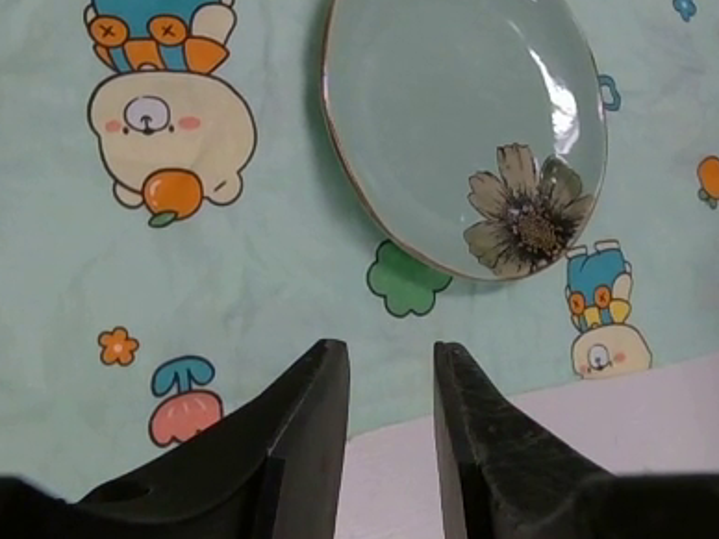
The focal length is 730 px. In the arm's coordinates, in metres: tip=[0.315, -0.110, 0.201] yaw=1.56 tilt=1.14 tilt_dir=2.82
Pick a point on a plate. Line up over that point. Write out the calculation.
Plate: pixel (460, 78)
Going straight down, the gripper lands at: (156, 374)
Gap right in the image ~ 0.157 m
Gap up in the image ~ 0.167 m
Image right, in the arm's axes = (cos(yaw), sin(yaw)) = (cos(1.56), sin(1.56)) = (0.011, 1.000)
Image up, in the arm's axes = (-sin(yaw), cos(yaw)) = (-1.000, 0.011)
Move = gap right * image right + gap up * image up = 0.157 * (0.011, 1.000) + 0.167 * (-1.000, 0.011) = (-0.165, 0.159) m
Target = tip + move = (0.315, -0.110) + (-0.165, 0.159) = (0.150, 0.049) m
Length of the move = sqrt((-0.165)**2 + 0.159**2) = 0.229 m
Lined up already (within 0.02 m)? 0.229 >= 0.02, so no
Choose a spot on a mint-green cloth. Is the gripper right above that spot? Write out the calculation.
Mint-green cloth: pixel (65, 338)
Going straight down, the gripper lands at: (156, 374)
Gap right in the image ~ -0.036 m
Gap up in the image ~ 0.015 m
Image right, in the arm's axes = (cos(yaw), sin(yaw)) = (cos(1.56), sin(1.56)) = (0.011, 1.000)
Image up, in the arm's axes = (-sin(yaw), cos(yaw)) = (-1.000, 0.011)
Move = gap right * image right + gap up * image up = -0.036 * (0.011, 1.000) + 0.015 * (-1.000, 0.011) = (-0.015, -0.036) m
Target = tip + move = (0.315, -0.110) + (-0.015, -0.036) = (0.300, -0.146) m
Length of the move = sqrt((-0.015)**2 + (-0.036)**2) = 0.039 m
Lined up (within 0.02 m)? 0.039 >= 0.02, so no
